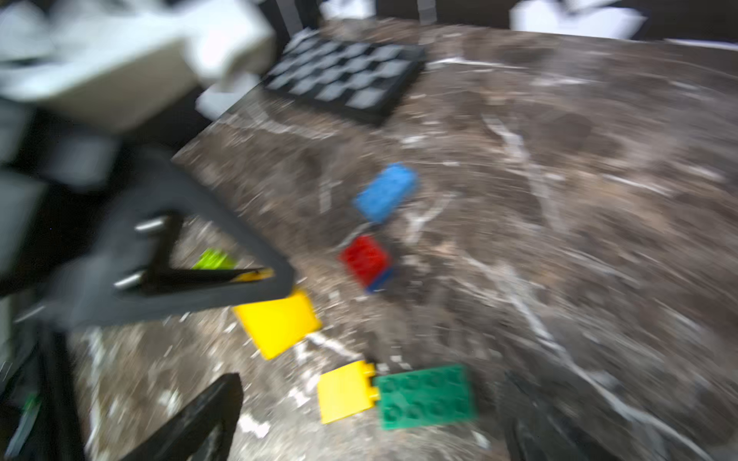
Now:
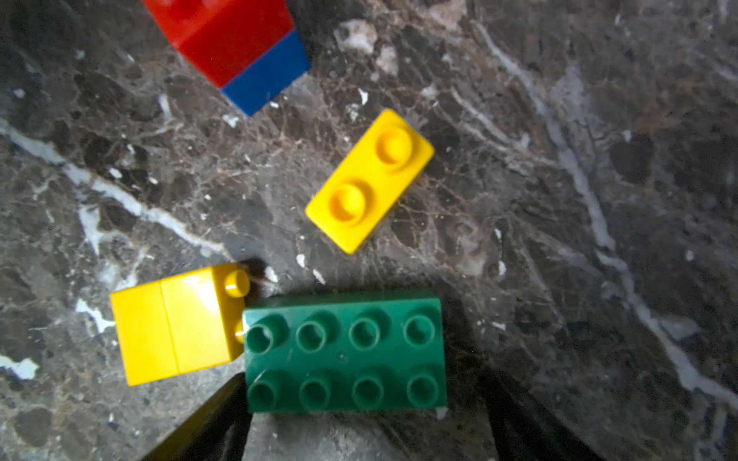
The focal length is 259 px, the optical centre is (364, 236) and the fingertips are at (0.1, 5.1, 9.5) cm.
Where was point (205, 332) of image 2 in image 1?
[357, 394]
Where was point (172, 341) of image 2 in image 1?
[343, 400]
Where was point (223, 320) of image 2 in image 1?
[365, 388]
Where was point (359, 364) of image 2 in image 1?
[430, 399]
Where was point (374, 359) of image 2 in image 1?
[437, 396]
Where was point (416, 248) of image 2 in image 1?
[450, 347]
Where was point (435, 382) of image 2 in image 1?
[464, 401]
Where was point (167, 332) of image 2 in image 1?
[341, 395]
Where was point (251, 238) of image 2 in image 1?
[372, 350]
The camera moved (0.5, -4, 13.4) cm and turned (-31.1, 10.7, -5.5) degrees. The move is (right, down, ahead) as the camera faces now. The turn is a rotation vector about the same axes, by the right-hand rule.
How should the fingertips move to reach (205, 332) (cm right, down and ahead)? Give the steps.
Match in image 1: (357, 394)
Lens distortion: small
Without the rotation = (357, 394) rotated by (31.1, -10.7, 5.5) degrees = (304, 235)
Disparity in x = 304 - 205 = 99 px
Pixels from centre = 304 - 364 = -60 px
Depth = (focal length * move right - pixels from centre * move ahead) / disparity = (259 * 0.5 - (-60) * 13.4) / 99 = (129.5 - (-804)) / 99 = 933.5 / 99 = 9.4 cm
Right of the camera ~ -5.8 cm
Down from the camera ~ 3.3 cm
Offset = (right, down, depth) - fingertips = (-5.8, 3.3, 9.4) - (0.1, 5.1, 9.5) = (-5.9, -1.8, -0.1) cm
Between the fingers? no
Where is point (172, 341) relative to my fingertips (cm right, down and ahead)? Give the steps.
Match in image 1: (343, 400)
Lens distortion: small
Without the rotation = (343, 400) rotated by (31.1, -10.7, 5.5) degrees = (292, 239)
Disparity in x = 292 - 172 = 120 px
Pixels from centre = 292 - 364 = -72 px
Depth = (focal length * move right - pixels from centre * move ahead) / disparity = (259 * 0.5 - (-72) * 13.4) / 120 = (129.5 - (-964.8)) / 120 = 1094.3 / 120 = 9.1 cm
Right of the camera ~ -6.7 cm
Down from the camera ~ 3.5 cm
Offset = (right, down, depth) - fingertips = (-6.7, 3.5, 9.1) - (0.1, 5.1, 9.5) = (-6.8, -1.6, -0.4) cm
Between the fingers? no
